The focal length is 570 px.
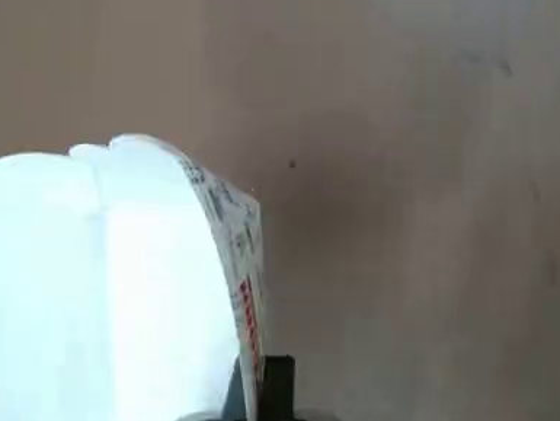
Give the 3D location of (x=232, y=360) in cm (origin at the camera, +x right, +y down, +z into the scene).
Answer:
(-1.4, 4.5, 17.3)

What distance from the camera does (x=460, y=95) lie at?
22.5 centimetres

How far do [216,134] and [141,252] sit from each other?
10.2cm

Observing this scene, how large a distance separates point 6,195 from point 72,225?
0.023m

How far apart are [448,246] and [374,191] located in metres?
0.040

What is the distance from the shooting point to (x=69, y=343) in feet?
0.629

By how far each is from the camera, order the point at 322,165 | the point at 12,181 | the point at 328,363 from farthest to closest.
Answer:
the point at 328,363 > the point at 322,165 > the point at 12,181

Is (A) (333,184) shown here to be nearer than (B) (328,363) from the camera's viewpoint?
Yes

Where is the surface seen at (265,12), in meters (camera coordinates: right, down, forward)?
(-0.006, -0.088, 0.247)

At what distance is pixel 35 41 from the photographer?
0.298m

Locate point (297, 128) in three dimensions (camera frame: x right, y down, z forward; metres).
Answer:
(0.008, -0.037, 0.255)

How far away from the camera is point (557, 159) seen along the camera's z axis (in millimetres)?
218

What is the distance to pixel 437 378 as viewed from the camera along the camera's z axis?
10.21 inches

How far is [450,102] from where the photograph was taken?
22.7 cm

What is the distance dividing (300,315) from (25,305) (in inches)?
5.09

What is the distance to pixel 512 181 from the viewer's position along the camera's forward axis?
226 mm

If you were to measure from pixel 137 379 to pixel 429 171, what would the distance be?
14.1 cm

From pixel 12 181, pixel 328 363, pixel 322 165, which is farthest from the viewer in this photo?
pixel 328 363

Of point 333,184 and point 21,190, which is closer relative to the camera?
point 21,190

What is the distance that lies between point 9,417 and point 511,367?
198mm

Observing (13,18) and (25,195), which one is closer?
(25,195)

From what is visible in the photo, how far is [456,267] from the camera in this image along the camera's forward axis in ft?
0.799

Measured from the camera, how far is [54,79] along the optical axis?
299 mm
